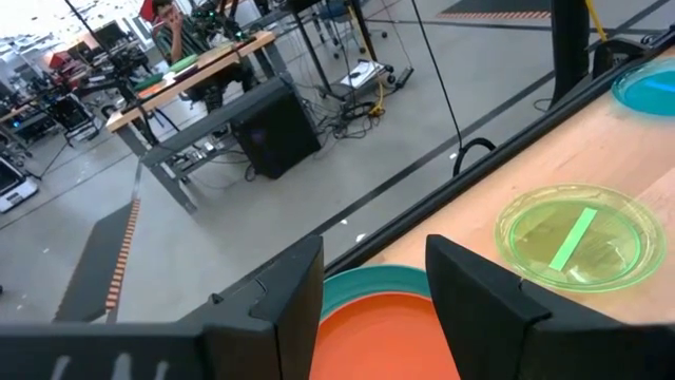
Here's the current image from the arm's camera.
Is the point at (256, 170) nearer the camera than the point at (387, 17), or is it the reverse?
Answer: Should be the point at (256, 170).
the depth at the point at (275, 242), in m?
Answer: 1.99 m or so.
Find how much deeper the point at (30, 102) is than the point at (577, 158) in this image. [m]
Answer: by 3.82 m
